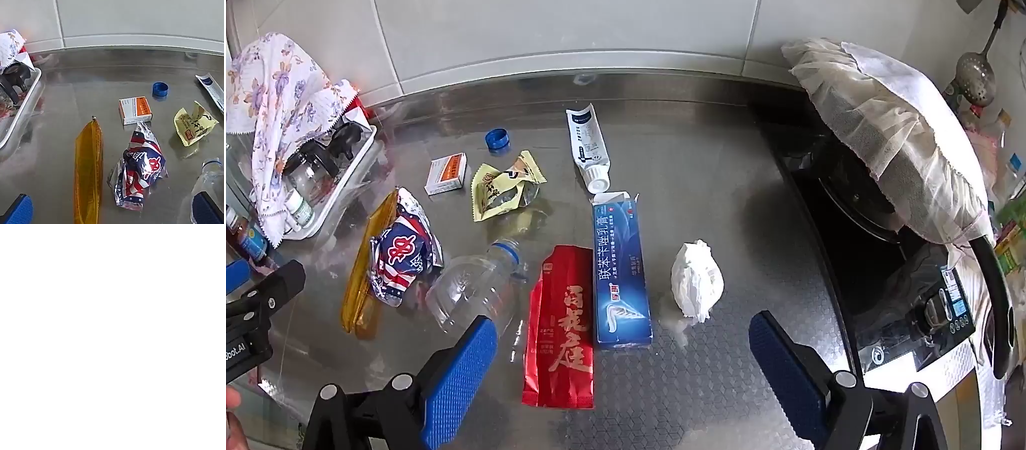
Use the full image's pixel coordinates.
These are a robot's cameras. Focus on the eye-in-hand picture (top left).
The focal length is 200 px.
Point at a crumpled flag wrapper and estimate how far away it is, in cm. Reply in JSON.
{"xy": [141, 169], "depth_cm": 23.0}
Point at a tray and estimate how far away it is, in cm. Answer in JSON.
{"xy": [23, 117], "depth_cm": 37.2}
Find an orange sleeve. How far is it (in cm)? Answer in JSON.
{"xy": [88, 178], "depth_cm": 26.7}
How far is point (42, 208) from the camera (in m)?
0.26
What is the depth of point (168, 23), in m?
0.38
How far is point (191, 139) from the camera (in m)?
0.29
